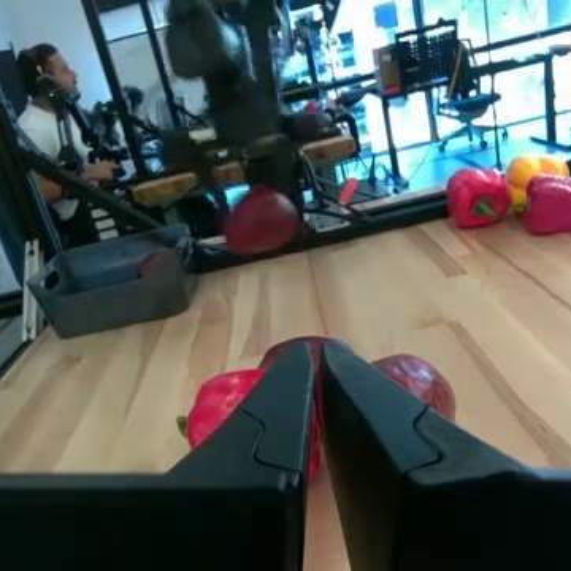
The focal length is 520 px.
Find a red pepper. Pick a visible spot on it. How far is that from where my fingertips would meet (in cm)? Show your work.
Where the fingertips would meet: pixel (324, 372), depth ≈ 10.9 cm
Red pepper: pixel (560, 195), depth ≈ 59.4 cm
Ahead = object depth - fingertip depth = 59.4 - 10.9 = 48.5 cm
Right of the fingertips ≈ 32.2 cm
Down from the fingertips ≈ -12.2 cm
Straight-line distance = √(ahead² + right² + down²) = √(48.5² + 32.2² + (-12.2)²) = 59.5 cm
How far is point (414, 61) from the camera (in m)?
3.751
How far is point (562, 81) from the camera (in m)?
3.980
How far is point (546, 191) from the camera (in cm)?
59.9
